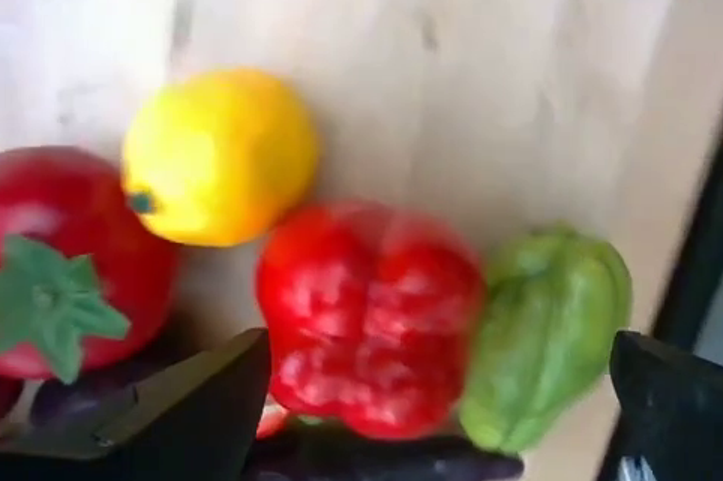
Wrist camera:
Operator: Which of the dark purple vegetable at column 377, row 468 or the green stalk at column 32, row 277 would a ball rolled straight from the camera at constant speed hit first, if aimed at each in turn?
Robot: the green stalk
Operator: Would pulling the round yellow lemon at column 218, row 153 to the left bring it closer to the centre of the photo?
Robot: no
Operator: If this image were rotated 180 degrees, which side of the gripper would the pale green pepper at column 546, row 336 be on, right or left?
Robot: left
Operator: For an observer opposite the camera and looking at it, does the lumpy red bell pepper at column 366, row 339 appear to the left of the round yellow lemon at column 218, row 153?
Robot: yes
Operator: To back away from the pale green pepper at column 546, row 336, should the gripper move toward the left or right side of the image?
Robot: left
